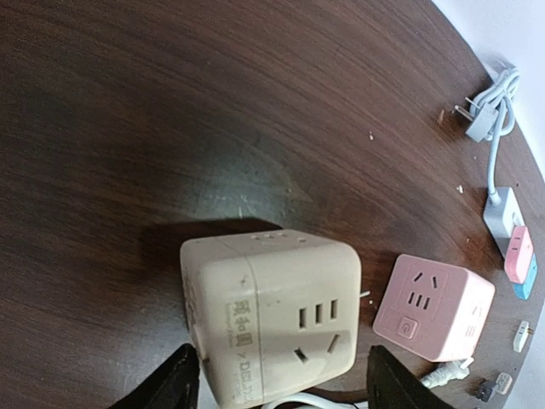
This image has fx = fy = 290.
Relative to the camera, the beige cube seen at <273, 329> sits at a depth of 84 mm.
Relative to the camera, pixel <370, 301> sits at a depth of 183 mm.
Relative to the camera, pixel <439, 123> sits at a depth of 209 mm.
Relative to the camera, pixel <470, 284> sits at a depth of 141 mm.
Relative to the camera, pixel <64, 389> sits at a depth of 99 mm.
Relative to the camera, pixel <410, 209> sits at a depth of 196 mm.
